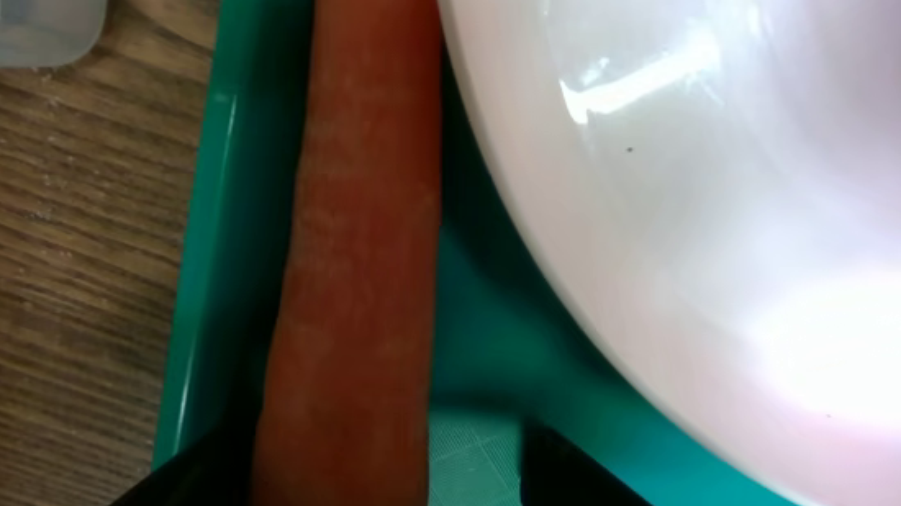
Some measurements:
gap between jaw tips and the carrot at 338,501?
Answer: 0.026 meters.
